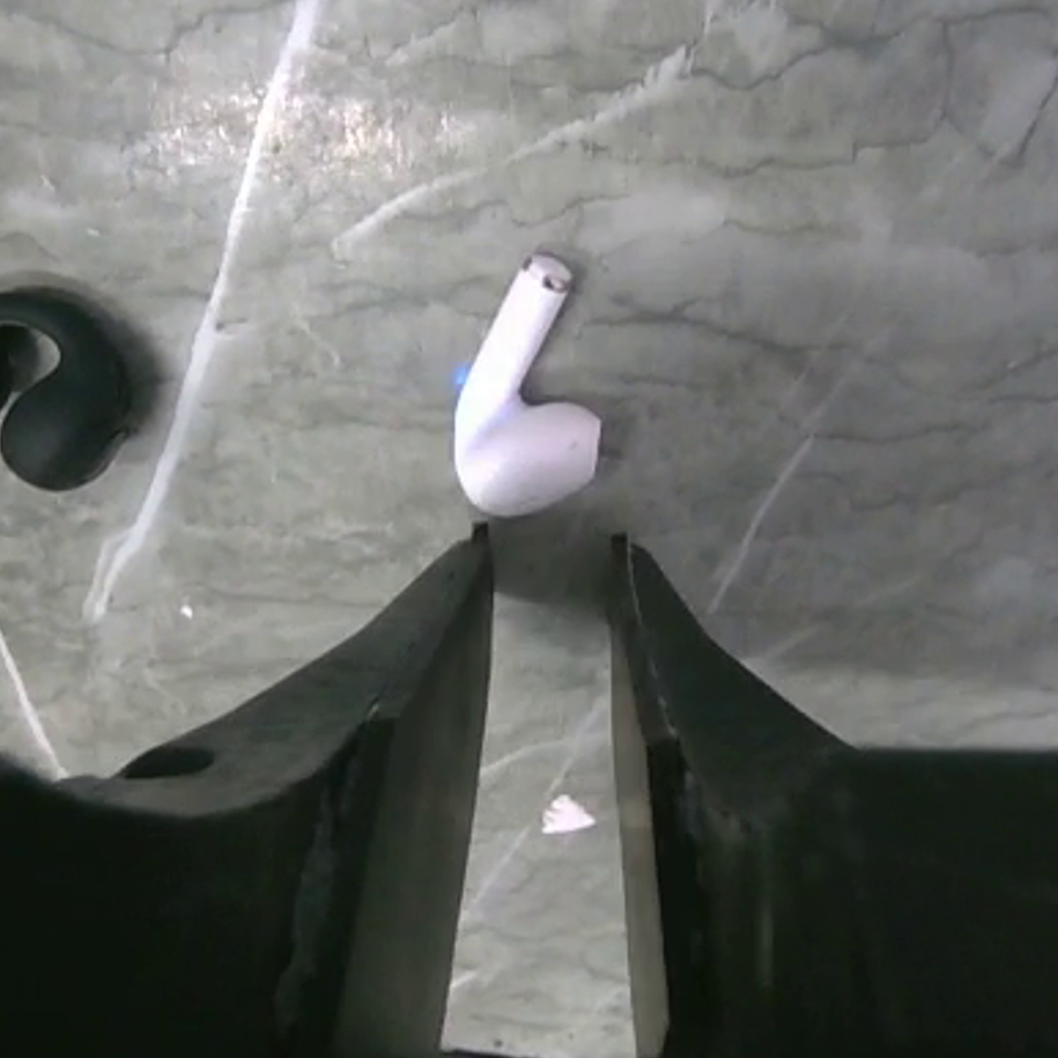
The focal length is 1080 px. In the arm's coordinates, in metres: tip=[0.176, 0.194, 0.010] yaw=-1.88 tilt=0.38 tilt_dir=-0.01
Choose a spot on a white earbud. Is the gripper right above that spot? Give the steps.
White earbud: at (524, 459)
Spot straight below the gripper: (548, 558)
Offset right in the picture ~ -0.001 m
Offset up in the picture ~ 0.022 m
Picture right, in the arm's axes = (cos(yaw), sin(yaw)) = (cos(-1.88), sin(-1.88)) = (-0.304, -0.953)
Picture up, in the arm's axes = (-sin(yaw), cos(yaw)) = (0.953, -0.304)
Move = offset right * picture right + offset up * picture up = -0.001 * (-0.304, -0.953) + 0.022 * (0.953, -0.304) = (0.021, -0.006) m
Target = tip + move = (0.176, 0.194) + (0.021, -0.006) = (0.197, 0.188) m
Length of the move = sqrt(0.021**2 + (-0.006)**2) = 0.022 m
Lined up (within 0.02 m)? 0.022 >= 0.02, so no
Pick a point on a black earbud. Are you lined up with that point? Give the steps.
Black earbud: at (67, 423)
Spot straight below the gripper: (548, 558)
Offset right in the picture ~ -0.057 m
Offset up in the picture ~ 0.025 m
Picture right, in the arm's axes = (cos(yaw), sin(yaw)) = (cos(-1.88), sin(-1.88)) = (-0.304, -0.953)
Picture up, in the arm's axes = (-sin(yaw), cos(yaw)) = (0.953, -0.304)
Move = offset right * picture right + offset up * picture up = -0.057 * (-0.304, -0.953) + 0.025 * (0.953, -0.304) = (0.041, 0.047) m
Target = tip + move = (0.176, 0.194) + (0.041, 0.047) = (0.217, 0.241) m
Length of the move = sqrt(0.041**2 + 0.047**2) = 0.062 m
Lined up (within 0.02 m)? 0.062 >= 0.02, so no
